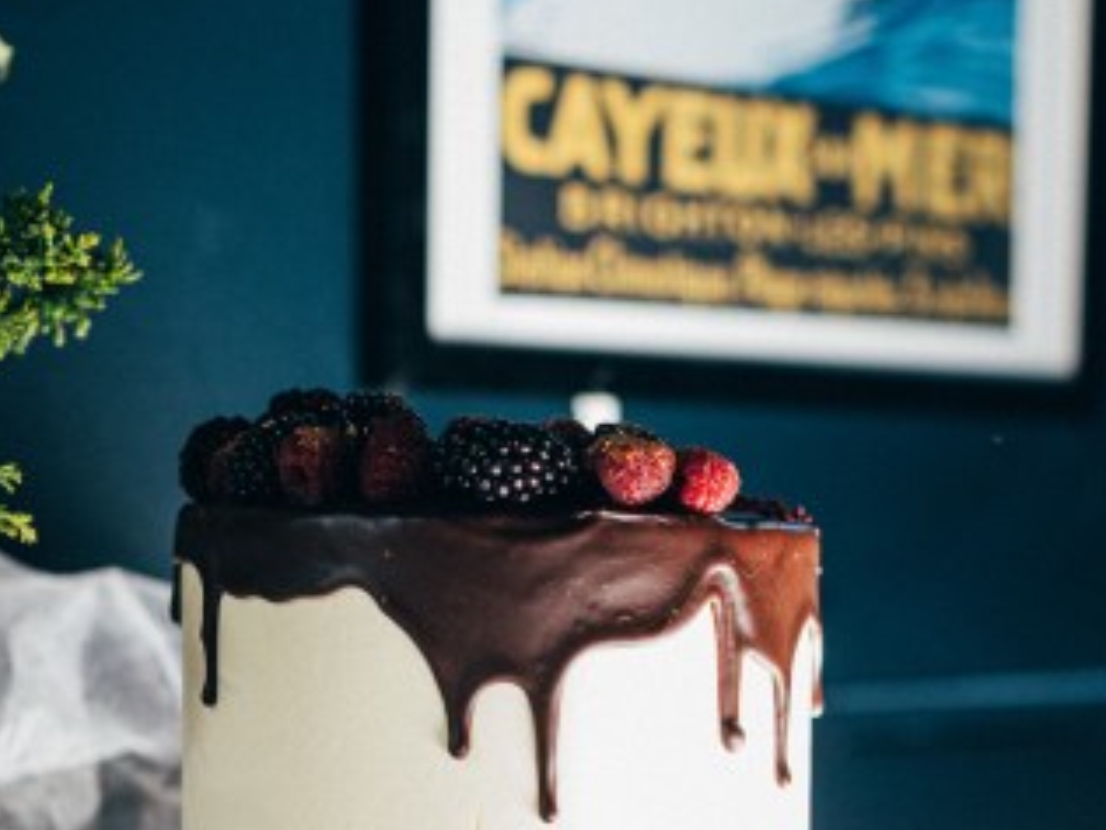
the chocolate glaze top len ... 6.6 inches.
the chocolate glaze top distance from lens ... 38.7 inches.
